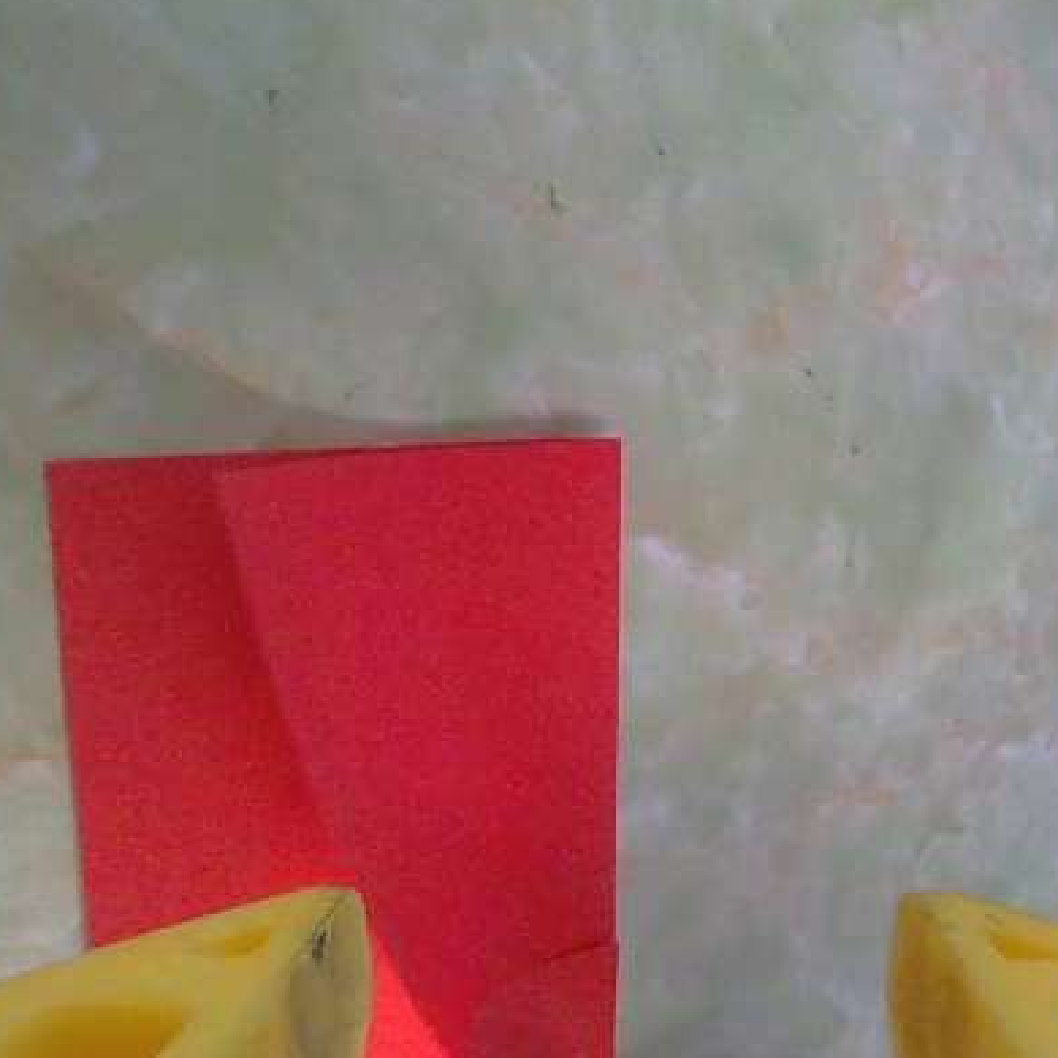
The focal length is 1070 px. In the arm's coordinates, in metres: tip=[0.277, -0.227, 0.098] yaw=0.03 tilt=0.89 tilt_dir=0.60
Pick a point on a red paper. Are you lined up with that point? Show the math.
Red paper: pixel (340, 660)
Spot straight below the gripper: (211, 715)
Gap right in the picture ~ 0.020 m
Gap up in the picture ~ 0.006 m
Picture right, in the arm's axes = (cos(yaw), sin(yaw)) = (cos(0.03), sin(0.03)) = (1.000, 0.030)
Picture up, in the arm's axes = (-sin(yaw), cos(yaw)) = (-0.030, 1.000)
Move = gap right * picture right + gap up * picture up = 0.020 * (1.000, 0.030) + 0.006 * (-0.030, 1.000) = (0.020, 0.007) m
Goal = tip + move = (0.277, -0.227) + (0.020, 0.007) = (0.297, -0.220) m
Distance to move = sqrt(0.020**2 + 0.007**2) = 0.021 m
Lined up (within 0.02 m)? 0.021 >= 0.02, so no
